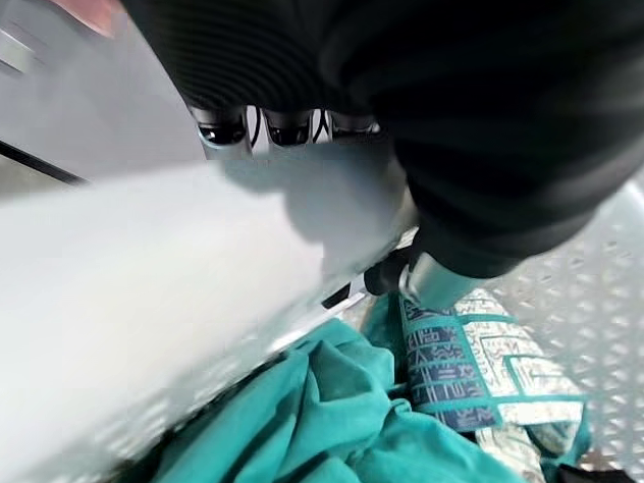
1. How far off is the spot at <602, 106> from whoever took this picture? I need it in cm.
It's roughly 4.0 centimeters from the lens.
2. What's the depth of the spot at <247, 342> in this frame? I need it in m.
Estimated at 0.072 meters.
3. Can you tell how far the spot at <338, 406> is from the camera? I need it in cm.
13.7 centimeters from the camera.
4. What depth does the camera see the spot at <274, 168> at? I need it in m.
0.078 meters, roughly.
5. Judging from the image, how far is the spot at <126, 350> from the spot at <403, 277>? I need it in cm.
That's roughly 8.0 centimeters.
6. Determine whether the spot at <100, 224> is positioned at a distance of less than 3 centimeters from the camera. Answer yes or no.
no
